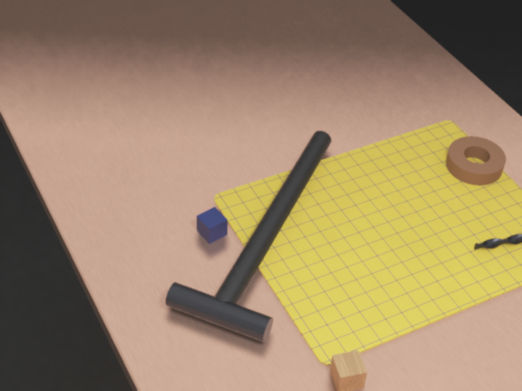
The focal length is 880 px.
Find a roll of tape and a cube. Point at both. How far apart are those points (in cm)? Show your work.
Roll of tape: at (475, 169), depth ≈ 106.4 cm
Cube: at (348, 371), depth ≈ 84.3 cm
Difference in the image plane ≈ 26.6 cm
Depth difference = 106.4 - 84.3 = 22.1 cm
Total distance = √(difference in the image plane² + depth difference²) = √(26.6² + 22.1²) = 34.6 cm
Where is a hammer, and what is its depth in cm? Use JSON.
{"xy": [252, 256], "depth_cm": 94.7}
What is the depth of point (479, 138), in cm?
110.8
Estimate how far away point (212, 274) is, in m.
0.958
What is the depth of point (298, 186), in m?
1.030
